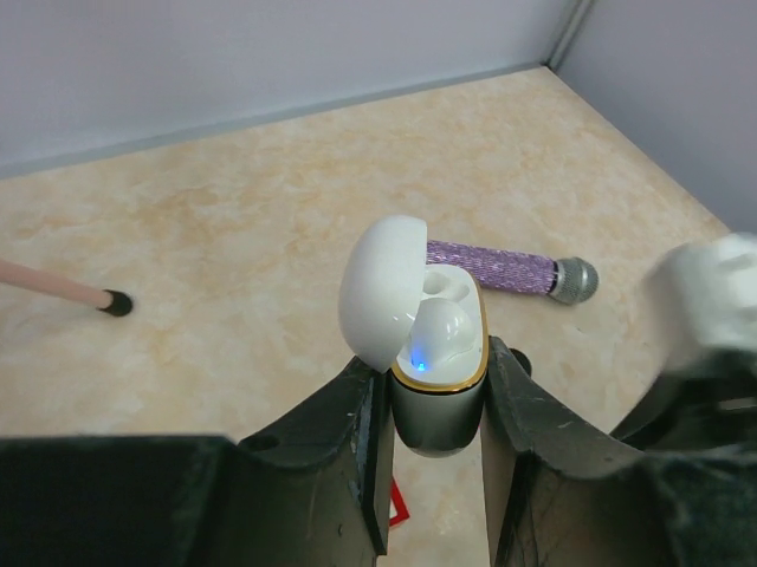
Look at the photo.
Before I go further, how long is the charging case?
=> 5.4 cm
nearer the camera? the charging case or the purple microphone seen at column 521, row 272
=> the charging case
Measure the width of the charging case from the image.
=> 3.1 cm
